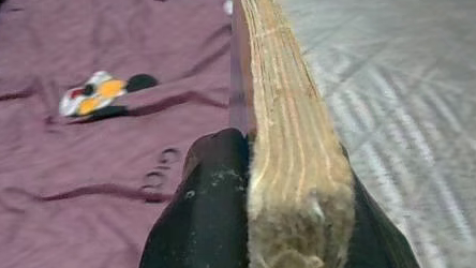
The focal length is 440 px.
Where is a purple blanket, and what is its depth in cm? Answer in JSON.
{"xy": [24, 208], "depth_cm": 48.7}
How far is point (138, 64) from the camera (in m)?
0.690
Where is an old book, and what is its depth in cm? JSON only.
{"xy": [300, 204], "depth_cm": 5.9}
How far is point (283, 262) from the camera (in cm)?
6.0
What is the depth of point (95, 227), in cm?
46.8
